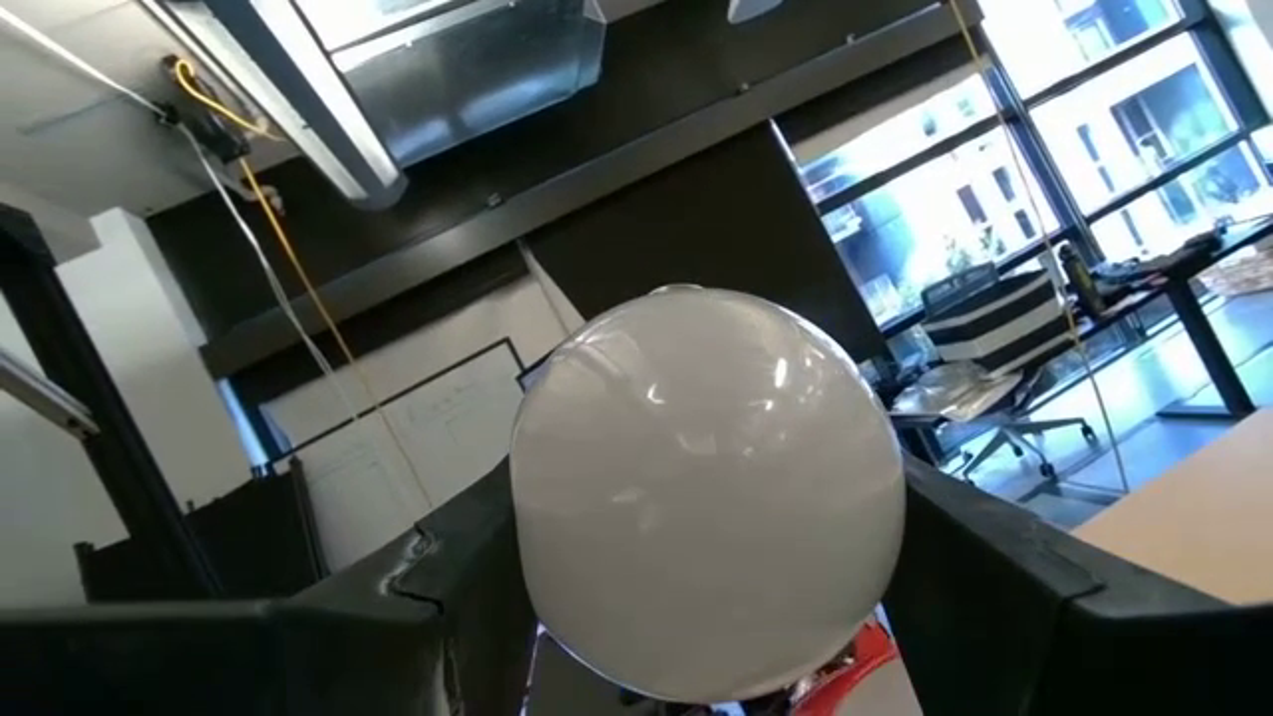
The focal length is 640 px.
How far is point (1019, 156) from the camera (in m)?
3.96
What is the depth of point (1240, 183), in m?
4.14
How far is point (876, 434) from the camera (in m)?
0.08
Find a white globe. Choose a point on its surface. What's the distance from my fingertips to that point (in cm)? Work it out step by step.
Where the fingertips would meet: at (710, 469), depth ≈ 10.9 cm
White globe: at (709, 488), depth ≈ 7.7 cm
Forward = object depth - fingertip depth = 7.7 - 10.9 = -3.2 cm
Right of the fingertips ≈ -0.3 cm
Down from the fingertips ≈ -0.3 cm
Distance = sqrt(forward^2 + right^2 + down^2) = sqrt((-3.2)^2 + (-0.3)^2 + (-0.3)^2) = 3.2 cm
